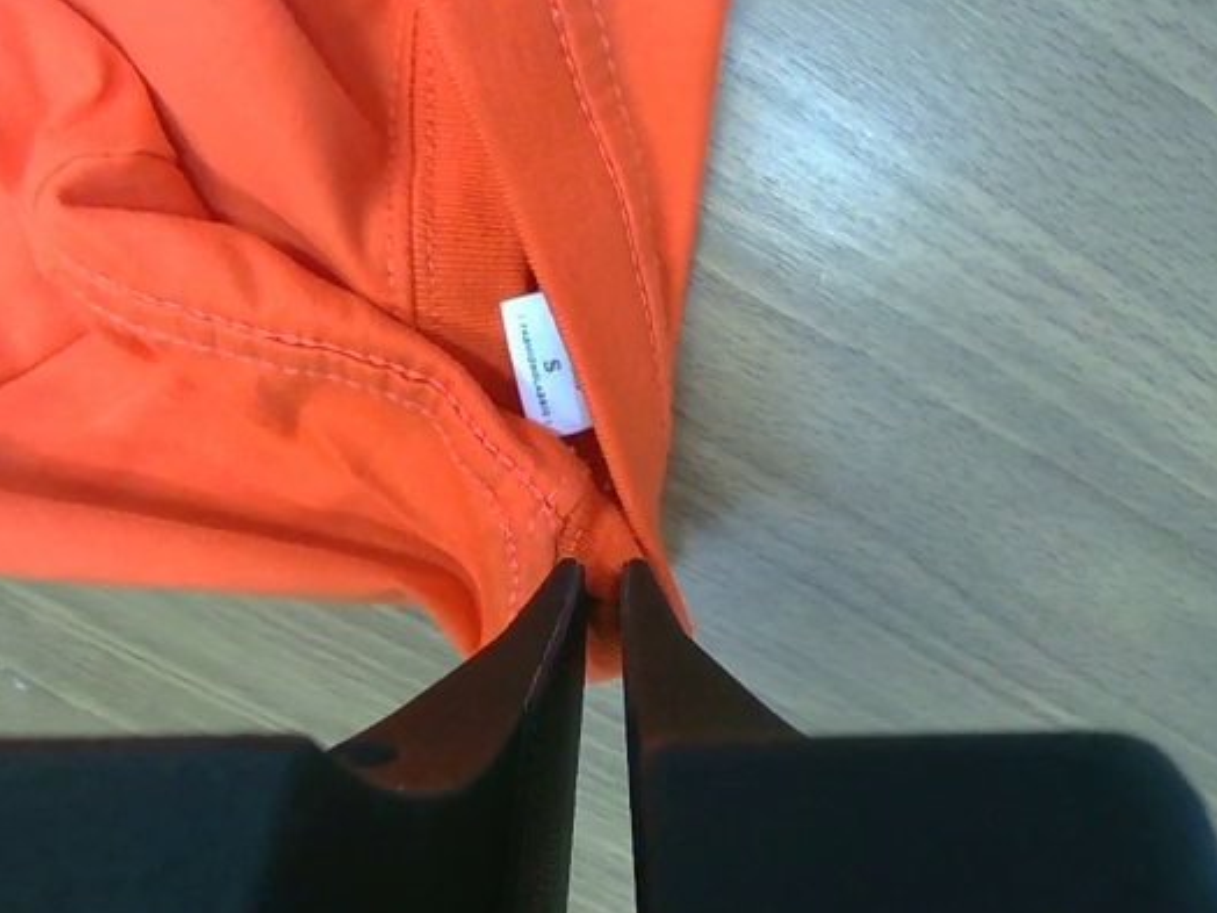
- From end to end, how long is the small white neck tag near (553,403)?
- The longest visible dimension of the small white neck tag near (553,403) is 0.027m.
- Let's figure out how wide the small white neck tag near (553,403) is.
- The breadth of the small white neck tag near (553,403) is about 0.010m.
